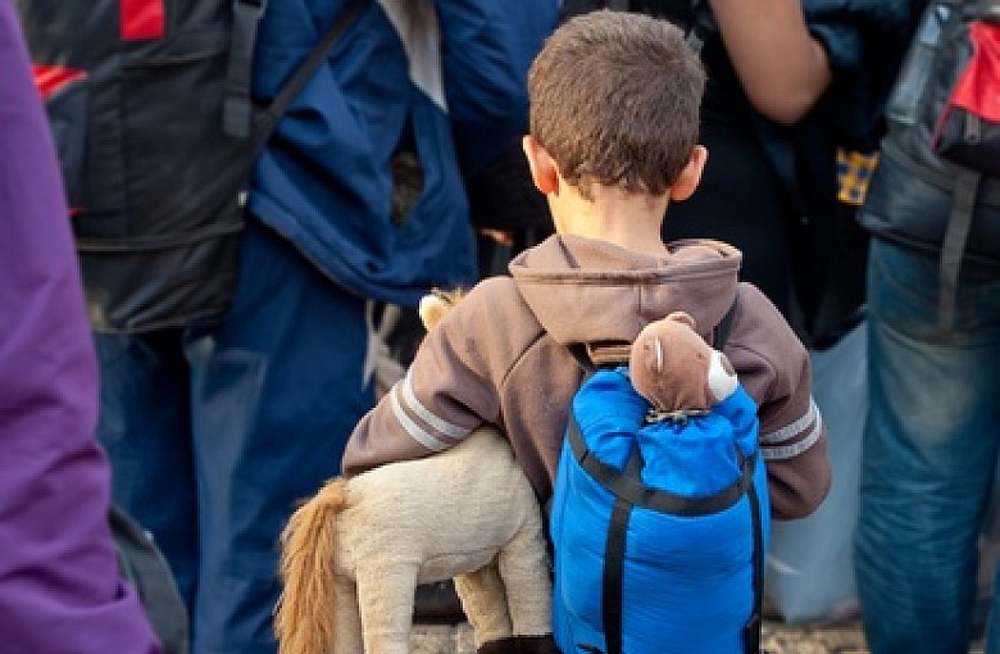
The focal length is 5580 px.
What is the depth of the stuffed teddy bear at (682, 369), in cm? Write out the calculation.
Edge pixels: (643, 328), (711, 408)
Physical size ≈ 9.2 cm
Apparent size = √((711 − 643)² + (408 − 328)²) = 105 px
Distance = focal length × physical size / apparent size = 5580 × 9.2 / 105 = 488.9 cm
